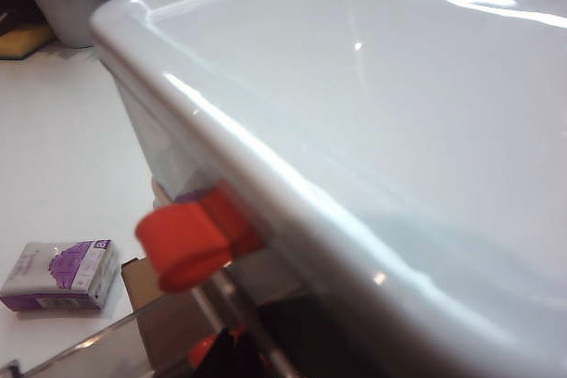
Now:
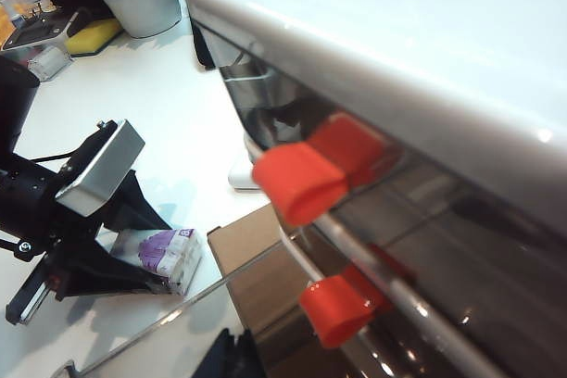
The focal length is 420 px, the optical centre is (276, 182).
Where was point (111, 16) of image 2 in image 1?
[44, 21]
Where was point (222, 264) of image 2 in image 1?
[134, 296]
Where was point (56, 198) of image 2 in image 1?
out of view
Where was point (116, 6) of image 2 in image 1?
[50, 13]
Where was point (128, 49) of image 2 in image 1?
[58, 58]
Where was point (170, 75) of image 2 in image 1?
[102, 90]
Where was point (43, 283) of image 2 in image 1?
out of view
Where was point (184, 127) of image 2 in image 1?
[111, 146]
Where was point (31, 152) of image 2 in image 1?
out of view
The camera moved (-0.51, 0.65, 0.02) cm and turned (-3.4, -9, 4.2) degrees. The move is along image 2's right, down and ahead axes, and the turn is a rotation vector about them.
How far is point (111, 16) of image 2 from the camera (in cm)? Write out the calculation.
In image 1: (44, 21)
Lens distortion: small
Corrected for the turn = (44, 21) rotated by (3.4, 9, -4.2) degrees = (109, 19)
Parallax in y = 19 - 16 = 3 px, too small to triangulate
Depth: about 91.0 cm
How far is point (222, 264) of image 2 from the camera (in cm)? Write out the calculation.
In image 1: (134, 296)
Lens distortion: small
Corrected for the turn = (134, 296) rotated by (3.4, 9, -4.2) degrees = (213, 273)
Parallax in x = 213 - 222 = -9 px, too small to triangulate
Depth: about 24.3 cm
